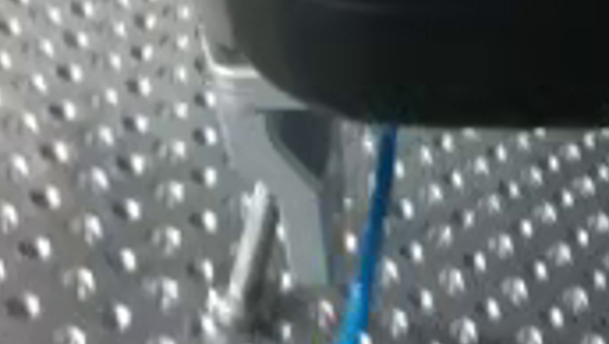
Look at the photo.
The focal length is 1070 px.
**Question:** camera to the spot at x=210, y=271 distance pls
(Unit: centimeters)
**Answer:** Maybe 28.5 centimeters.

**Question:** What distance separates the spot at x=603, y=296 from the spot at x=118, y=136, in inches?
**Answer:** The distance is about 5.9 inches.

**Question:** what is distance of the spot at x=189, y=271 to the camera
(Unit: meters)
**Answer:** Somewhere near 0.284 meters.

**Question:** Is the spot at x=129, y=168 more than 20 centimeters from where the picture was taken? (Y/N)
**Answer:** Y

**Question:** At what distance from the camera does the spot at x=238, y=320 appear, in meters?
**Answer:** Its depth is about 0.269 meters.

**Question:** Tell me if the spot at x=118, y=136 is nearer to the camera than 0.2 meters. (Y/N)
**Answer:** N

